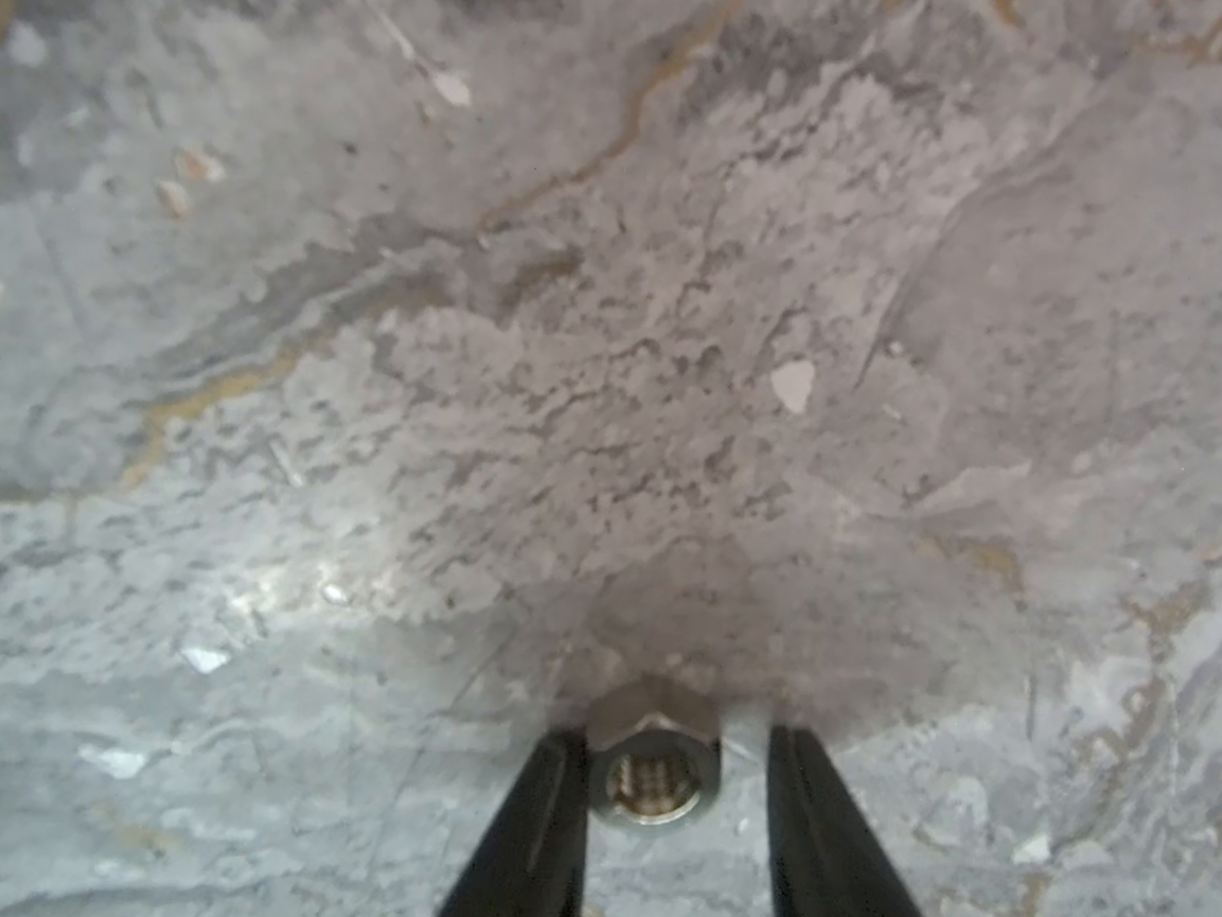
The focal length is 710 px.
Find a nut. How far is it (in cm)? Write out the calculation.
Pixel: (651, 726)
Edge pixels: (653, 675), (653, 825)
Apparent size = 825 - 675 = 150 px
True size ≈ 1.8 cm
Distance = focal length · true size / apparent size = 710 · 1.8 / 150 = 8.5 cm
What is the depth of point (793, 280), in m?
0.08
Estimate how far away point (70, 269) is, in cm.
7.0
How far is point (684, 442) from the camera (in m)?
0.08
